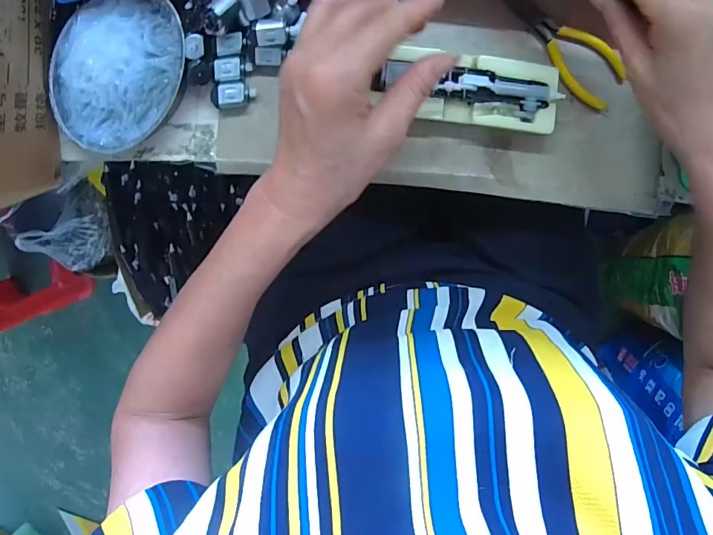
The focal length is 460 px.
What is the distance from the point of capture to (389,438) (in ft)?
0.632

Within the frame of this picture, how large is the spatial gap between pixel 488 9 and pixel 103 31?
0.977ft

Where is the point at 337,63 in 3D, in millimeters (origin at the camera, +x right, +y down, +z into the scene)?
(-9, -91, 192)

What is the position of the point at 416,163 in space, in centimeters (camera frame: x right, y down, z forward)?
(4.3, -7.5, 32.4)

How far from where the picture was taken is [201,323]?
10.44 inches

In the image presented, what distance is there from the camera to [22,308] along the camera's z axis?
856 millimetres

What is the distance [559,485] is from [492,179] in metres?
0.218

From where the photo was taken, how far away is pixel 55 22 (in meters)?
0.302

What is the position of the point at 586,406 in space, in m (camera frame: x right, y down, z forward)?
(0.110, 0.069, 0.195)

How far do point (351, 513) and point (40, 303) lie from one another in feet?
3.678

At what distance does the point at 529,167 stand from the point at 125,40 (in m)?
0.326

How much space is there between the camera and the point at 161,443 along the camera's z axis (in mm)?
269

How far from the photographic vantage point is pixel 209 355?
0.920 ft

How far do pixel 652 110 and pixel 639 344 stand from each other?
979 millimetres

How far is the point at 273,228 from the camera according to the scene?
245 mm

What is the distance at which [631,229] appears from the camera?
41.89 inches

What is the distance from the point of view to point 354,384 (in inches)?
8.88
